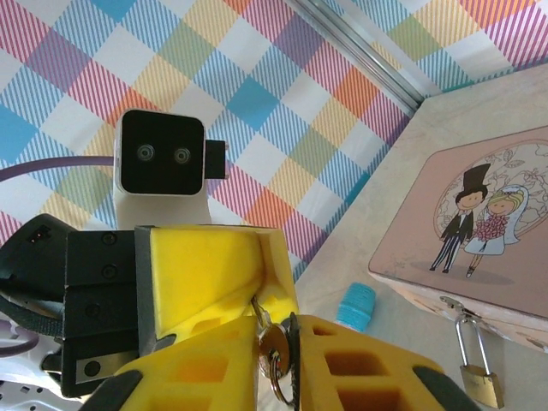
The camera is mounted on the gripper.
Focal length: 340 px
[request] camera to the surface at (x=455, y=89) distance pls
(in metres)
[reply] 0.686
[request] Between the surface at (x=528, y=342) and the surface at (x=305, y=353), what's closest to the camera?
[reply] surface at (x=305, y=353)
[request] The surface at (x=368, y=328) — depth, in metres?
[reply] 0.455
